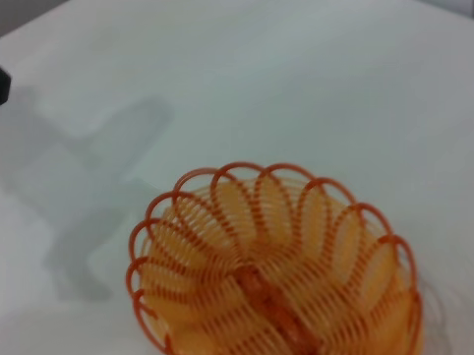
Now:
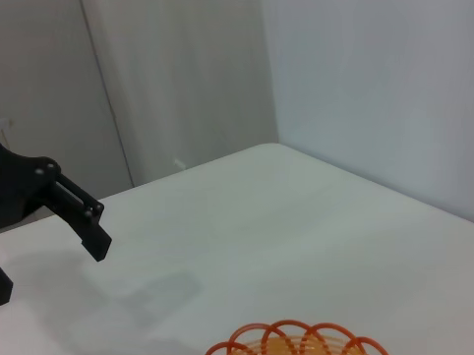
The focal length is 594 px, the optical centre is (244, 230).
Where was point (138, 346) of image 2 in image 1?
[79, 201]
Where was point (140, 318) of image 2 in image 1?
[77, 168]
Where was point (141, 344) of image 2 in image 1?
[82, 199]
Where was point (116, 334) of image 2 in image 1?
[53, 190]
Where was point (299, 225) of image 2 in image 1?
[244, 34]
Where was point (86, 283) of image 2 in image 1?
[11, 134]
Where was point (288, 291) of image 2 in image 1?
[238, 117]
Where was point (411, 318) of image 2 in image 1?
[374, 132]
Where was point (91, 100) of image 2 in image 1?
out of view
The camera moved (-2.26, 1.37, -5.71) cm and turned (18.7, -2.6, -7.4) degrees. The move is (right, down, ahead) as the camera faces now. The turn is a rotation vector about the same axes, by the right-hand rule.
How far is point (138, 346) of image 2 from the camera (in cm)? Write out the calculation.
Same point in image 1: (79, 201)
Lens distortion: small
Corrected for the turn = (79, 201) rotated by (-18.7, 2.6, 7.4) degrees = (95, 378)
Shift in x = 95 - 138 = -43 px
Pixels from centre = 95 - 244 = -149 px
Depth = (focal length · move right - pixels from centre · move ahead) / shift = (594 · (-2.26) - (-149) · (-5.71)) / (-43) = (-1342.44 - 850.79) / (-43) = -2193.23 / (-43) = 51.0 cm
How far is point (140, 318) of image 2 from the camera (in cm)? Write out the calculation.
Same point in image 1: (77, 168)
Lens distortion: small
Corrected for the turn = (77, 168) rotated by (-18.7, 2.6, 7.4) degrees = (101, 344)
Shift in x = 101 - 140 = -39 px
Pixels from centre = 101 - 244 = -143 px
Depth = (focal length · move right - pixels from centre · move ahead) / shift = (594 · (-2.26) - (-143) · (-5.71)) / (-39) = (-1342.44 - 816.53) / (-39) = -2158.97 / (-39) = 55.4 cm
